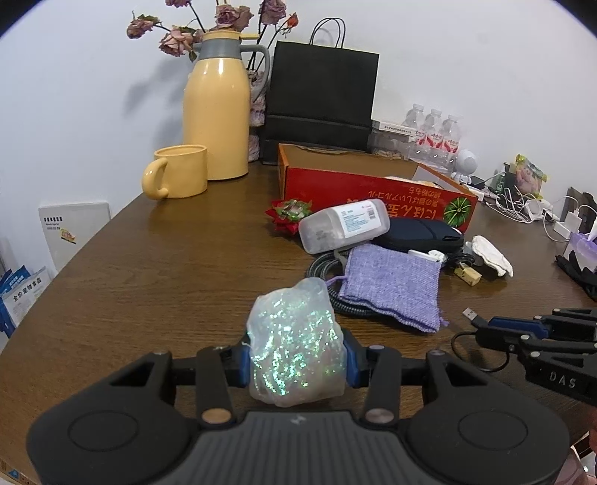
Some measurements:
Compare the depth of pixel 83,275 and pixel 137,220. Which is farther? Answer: Pixel 137,220.
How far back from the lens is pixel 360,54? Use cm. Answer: Roughly 50 centimeters from the viewpoint.
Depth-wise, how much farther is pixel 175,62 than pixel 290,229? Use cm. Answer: Pixel 175,62 sits 25 centimeters further back.
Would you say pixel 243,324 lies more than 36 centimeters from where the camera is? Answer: Nope
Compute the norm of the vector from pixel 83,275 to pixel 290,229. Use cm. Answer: Somewhere around 25 centimeters.
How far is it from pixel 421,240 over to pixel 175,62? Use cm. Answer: My estimate is 79 centimeters.
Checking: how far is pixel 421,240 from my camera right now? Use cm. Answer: The depth is 32 centimeters.
